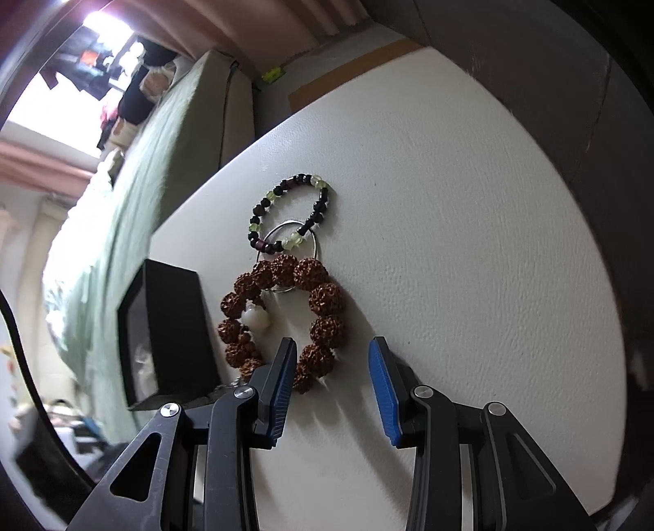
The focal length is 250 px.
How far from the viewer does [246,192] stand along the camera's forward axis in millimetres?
198

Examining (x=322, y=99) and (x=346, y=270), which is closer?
(x=346, y=270)

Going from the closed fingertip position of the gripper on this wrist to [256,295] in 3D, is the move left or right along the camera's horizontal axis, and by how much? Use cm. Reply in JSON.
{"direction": "left", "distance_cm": 5.0}

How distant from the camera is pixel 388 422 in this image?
7.2 centimetres

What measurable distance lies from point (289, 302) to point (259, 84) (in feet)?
5.061

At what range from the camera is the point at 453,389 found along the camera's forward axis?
0.095 metres

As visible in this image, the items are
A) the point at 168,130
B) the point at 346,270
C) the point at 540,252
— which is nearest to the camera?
the point at 540,252

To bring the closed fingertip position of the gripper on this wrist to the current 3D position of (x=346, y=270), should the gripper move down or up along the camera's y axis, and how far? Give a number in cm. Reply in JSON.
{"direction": "up", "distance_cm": 4.2}

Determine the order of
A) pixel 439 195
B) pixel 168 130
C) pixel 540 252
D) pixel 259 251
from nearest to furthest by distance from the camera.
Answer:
pixel 540 252
pixel 439 195
pixel 259 251
pixel 168 130

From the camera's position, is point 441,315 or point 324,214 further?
point 324,214

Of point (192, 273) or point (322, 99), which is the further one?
point (192, 273)

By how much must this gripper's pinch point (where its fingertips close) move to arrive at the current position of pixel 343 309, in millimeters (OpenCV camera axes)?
(6, -21, 3)

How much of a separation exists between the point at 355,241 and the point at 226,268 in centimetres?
11.1

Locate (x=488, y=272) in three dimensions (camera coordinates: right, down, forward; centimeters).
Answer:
(7.1, -0.4, 9.7)

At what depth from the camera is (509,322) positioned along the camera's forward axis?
0.290 ft

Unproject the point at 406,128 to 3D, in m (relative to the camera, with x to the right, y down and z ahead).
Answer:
(0.048, -0.096, 0.132)

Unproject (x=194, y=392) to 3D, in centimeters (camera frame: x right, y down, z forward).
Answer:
(-10.1, 8.3, 15.3)

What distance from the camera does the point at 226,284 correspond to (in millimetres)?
187

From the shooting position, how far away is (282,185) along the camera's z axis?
17.1 centimetres

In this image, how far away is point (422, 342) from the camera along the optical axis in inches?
4.27

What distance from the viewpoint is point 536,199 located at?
0.285 ft

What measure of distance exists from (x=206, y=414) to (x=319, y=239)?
0.113 meters

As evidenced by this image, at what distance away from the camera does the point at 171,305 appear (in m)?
0.172

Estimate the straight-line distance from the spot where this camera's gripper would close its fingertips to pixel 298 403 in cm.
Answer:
4.1

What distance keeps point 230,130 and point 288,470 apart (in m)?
0.874

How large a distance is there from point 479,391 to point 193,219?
0.288m

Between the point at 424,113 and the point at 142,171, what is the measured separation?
0.734 m
